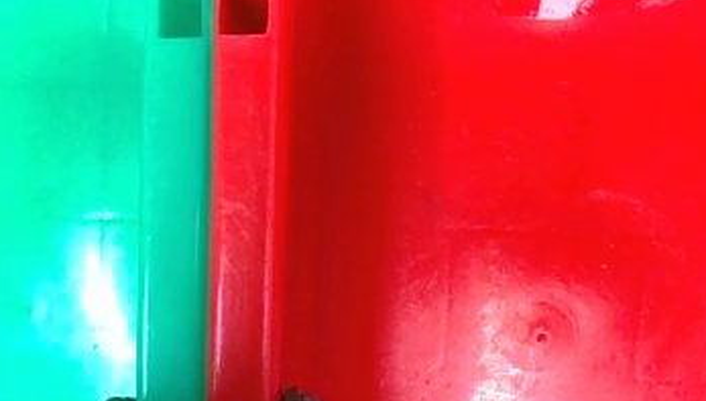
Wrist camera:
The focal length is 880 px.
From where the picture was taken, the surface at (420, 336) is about 201 mm away.
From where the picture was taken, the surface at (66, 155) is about 203 mm away.
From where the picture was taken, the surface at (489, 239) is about 201 mm away.
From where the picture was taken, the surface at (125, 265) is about 203 mm away.
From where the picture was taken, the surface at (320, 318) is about 200 mm away.
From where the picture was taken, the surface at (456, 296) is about 201 mm away.
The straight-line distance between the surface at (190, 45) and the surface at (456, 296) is 97 mm.
